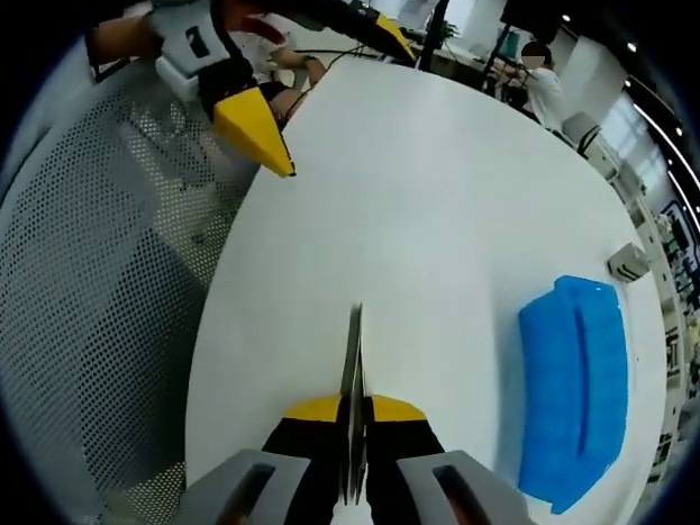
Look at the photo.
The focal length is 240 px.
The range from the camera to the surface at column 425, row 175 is 21cm.
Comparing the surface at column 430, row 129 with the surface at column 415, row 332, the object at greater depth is the surface at column 430, row 129.
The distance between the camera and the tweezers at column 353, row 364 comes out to 13cm.
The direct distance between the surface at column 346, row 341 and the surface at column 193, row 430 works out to 12cm.
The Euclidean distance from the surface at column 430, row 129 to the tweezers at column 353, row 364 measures 29cm.
